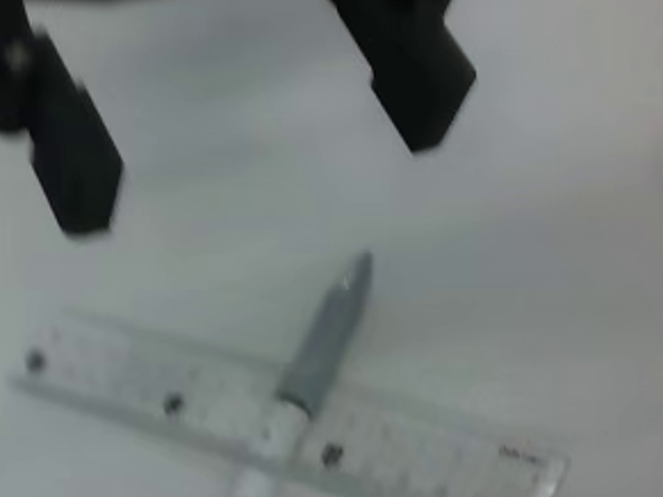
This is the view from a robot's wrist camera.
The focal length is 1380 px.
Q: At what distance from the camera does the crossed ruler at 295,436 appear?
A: Depth: 354 mm.
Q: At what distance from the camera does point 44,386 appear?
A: Depth: 389 mm.
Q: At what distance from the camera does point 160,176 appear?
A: Depth: 435 mm.
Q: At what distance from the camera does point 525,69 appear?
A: Depth: 442 mm.
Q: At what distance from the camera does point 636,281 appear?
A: Depth: 387 mm.
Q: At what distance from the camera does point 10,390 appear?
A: Depth: 390 mm.
